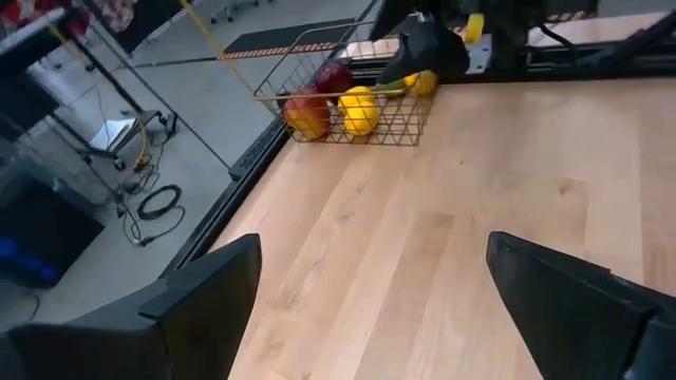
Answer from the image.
Of the point at (60, 69) and the point at (394, 229), the more remote from the camera is the point at (60, 69).
The camera is separated from the point at (219, 113) by 2.81 m.
The camera is separated from the point at (510, 117) by 0.52 m.
The point at (95, 138) appears at a camera distance of 2.79 m.
The point at (510, 117) lies at a distance from the point at (60, 69) of about 3.61 m.
